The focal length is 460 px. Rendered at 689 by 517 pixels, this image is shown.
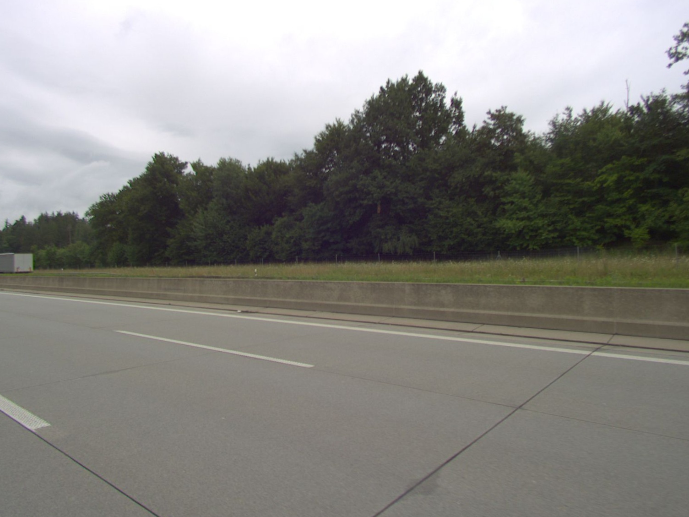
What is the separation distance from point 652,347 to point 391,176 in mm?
45946

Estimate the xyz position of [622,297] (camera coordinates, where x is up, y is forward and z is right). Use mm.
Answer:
(-758, 9410, 5453)

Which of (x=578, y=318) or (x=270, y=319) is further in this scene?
(x=270, y=319)

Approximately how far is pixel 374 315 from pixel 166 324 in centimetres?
556

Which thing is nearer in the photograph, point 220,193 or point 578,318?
point 578,318

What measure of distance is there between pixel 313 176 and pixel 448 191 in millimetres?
21629

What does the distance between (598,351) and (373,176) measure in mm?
45423

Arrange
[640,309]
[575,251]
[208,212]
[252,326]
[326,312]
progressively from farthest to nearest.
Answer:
1. [208,212]
2. [575,251]
3. [326,312]
4. [252,326]
5. [640,309]

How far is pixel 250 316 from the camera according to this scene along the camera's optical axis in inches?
530

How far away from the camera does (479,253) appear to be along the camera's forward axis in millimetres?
52897

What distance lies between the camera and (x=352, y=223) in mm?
52996

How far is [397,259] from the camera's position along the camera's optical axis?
5820cm

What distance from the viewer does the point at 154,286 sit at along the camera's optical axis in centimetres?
2016

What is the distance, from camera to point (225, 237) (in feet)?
235

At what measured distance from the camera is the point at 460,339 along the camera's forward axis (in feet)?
29.9

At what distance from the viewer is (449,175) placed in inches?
2033

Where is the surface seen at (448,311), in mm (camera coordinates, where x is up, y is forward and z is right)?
(-1267, 11483, 2547)

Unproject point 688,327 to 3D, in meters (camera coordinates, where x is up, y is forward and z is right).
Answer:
(-1.20, 8.72, 6.18)

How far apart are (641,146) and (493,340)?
42.3 m

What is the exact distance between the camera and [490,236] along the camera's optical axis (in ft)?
155

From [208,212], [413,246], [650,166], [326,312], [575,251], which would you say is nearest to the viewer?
[326,312]

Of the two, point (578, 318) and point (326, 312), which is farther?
point (326, 312)

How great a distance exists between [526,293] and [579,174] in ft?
138
